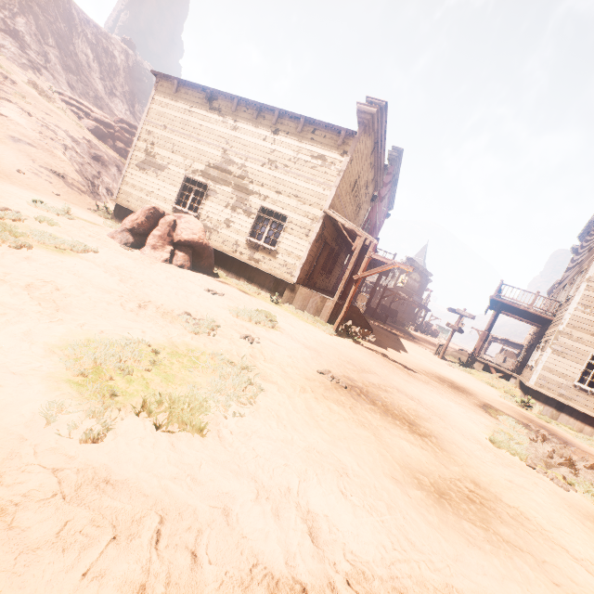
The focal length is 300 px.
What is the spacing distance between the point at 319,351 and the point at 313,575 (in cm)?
552

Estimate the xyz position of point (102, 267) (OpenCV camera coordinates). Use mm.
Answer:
(-4071, -612, 6219)

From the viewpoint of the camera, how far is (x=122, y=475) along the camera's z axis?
6.06 feet

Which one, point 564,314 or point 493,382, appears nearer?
point 564,314

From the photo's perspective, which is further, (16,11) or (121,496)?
(16,11)

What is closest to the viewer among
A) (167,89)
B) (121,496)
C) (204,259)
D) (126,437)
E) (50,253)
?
(121,496)

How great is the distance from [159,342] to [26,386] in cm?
168

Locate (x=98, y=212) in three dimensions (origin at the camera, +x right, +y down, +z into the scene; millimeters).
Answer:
(-10008, -4289, 15000)

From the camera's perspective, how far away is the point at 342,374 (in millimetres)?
6074

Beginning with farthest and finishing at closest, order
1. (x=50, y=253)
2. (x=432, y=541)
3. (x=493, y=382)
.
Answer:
(x=493, y=382)
(x=50, y=253)
(x=432, y=541)

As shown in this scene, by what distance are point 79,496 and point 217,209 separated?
1255 centimetres

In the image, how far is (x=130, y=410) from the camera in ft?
8.05

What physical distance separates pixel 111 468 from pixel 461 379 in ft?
47.6

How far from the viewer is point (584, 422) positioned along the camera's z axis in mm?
12664

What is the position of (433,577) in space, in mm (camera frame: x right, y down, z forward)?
(939, 1926, 2037)

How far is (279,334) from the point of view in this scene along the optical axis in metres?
7.03

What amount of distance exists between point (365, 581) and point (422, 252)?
76.0 meters

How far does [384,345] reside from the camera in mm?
13109

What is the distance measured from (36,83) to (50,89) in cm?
568

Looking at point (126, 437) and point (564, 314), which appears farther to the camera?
point (564, 314)

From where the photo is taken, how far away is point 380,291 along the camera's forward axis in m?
41.5

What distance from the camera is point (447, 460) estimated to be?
4156mm

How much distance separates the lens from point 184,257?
1032cm
